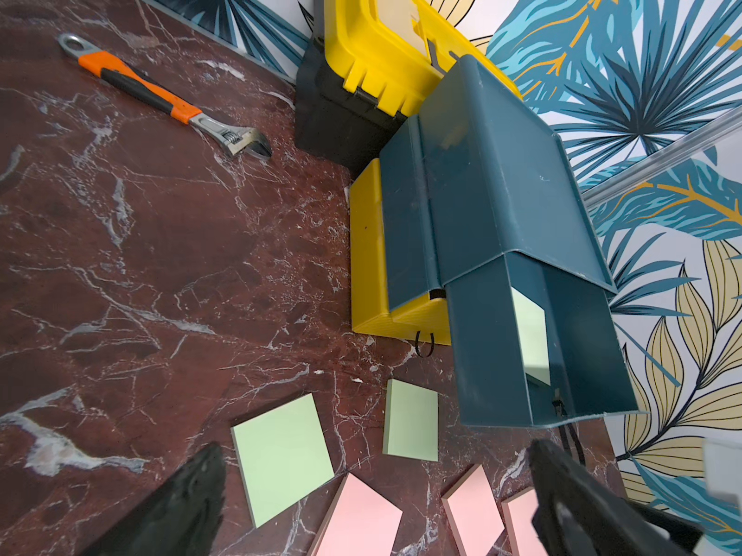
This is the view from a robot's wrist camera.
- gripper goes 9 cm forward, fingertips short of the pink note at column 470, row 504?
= Yes.
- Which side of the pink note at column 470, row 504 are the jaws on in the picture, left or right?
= left
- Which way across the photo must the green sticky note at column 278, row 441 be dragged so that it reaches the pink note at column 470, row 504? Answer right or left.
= right
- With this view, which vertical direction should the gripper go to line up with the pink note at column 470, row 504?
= down
